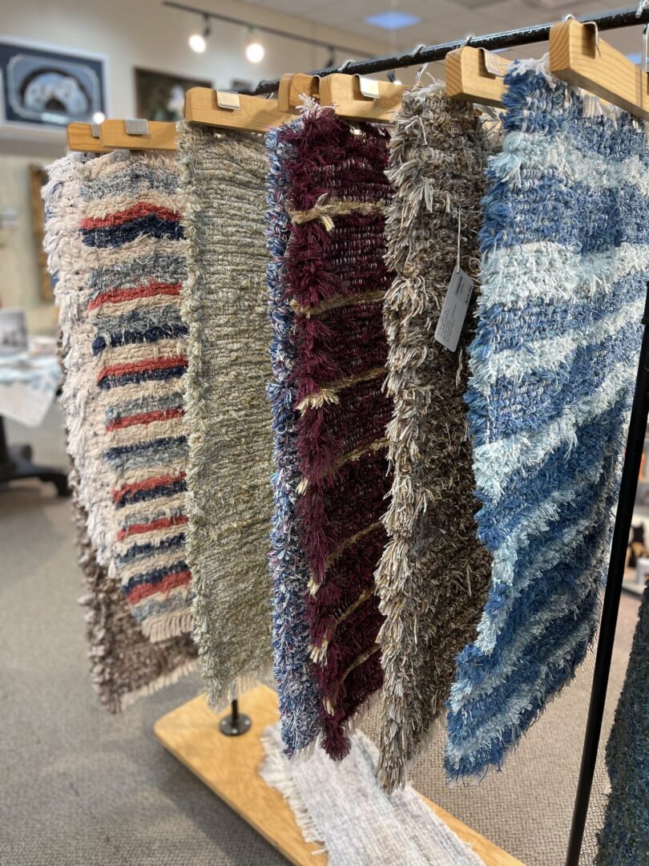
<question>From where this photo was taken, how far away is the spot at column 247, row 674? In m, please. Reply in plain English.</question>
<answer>The camera is 1.63 m from the spot at column 247, row 674.</answer>
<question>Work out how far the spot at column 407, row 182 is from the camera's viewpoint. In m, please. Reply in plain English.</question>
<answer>Close to 1.09 m.</answer>
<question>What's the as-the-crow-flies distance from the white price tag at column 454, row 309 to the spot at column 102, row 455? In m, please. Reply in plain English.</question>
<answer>Just about 0.73 m.</answer>
